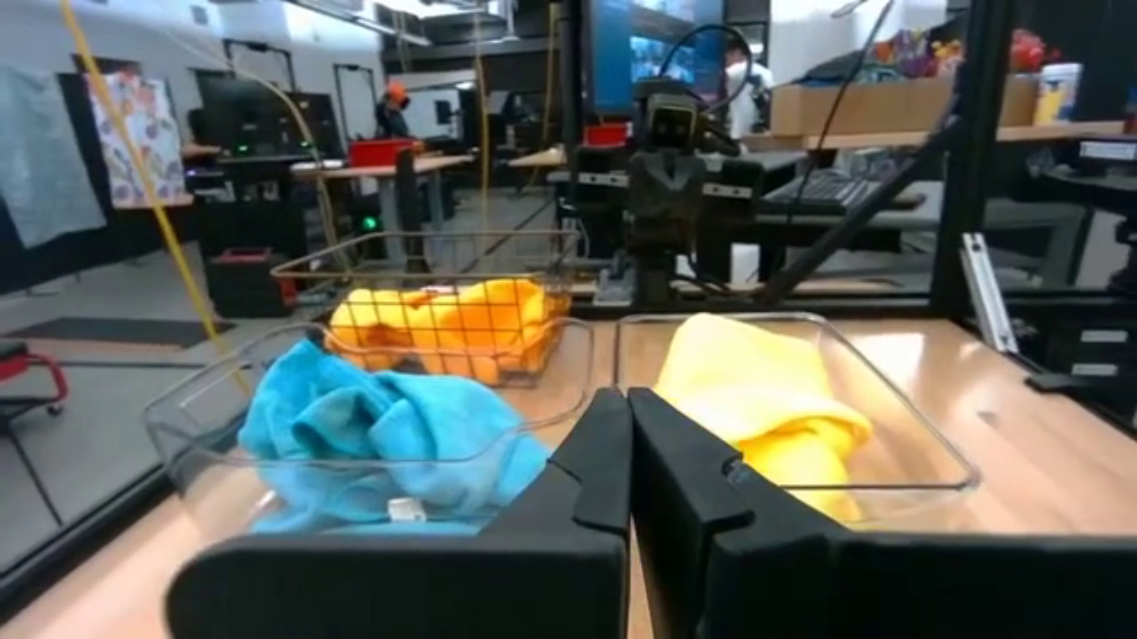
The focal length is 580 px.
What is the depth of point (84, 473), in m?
2.01
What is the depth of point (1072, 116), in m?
2.30
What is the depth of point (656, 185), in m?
0.54
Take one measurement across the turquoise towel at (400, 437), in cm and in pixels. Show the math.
Real size ≈ 20.5 cm
Edge pixels: (238, 436), (535, 439)
Apparent size = √((535 − 238)² + (439 − 436)²) = 297 px
